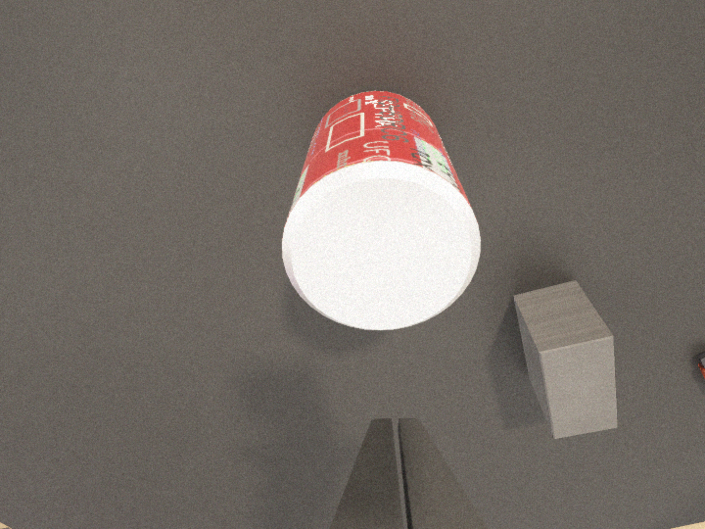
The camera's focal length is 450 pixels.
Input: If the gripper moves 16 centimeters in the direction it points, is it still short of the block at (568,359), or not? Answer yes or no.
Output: No
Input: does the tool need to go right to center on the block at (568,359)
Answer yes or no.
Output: Yes
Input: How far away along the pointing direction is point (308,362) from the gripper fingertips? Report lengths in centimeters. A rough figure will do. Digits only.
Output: 19
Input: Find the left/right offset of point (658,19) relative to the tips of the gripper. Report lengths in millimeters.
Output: 139 right
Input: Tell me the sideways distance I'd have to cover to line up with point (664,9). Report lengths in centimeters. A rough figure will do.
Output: 14 right
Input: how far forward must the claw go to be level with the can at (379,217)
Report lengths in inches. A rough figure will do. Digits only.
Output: 3
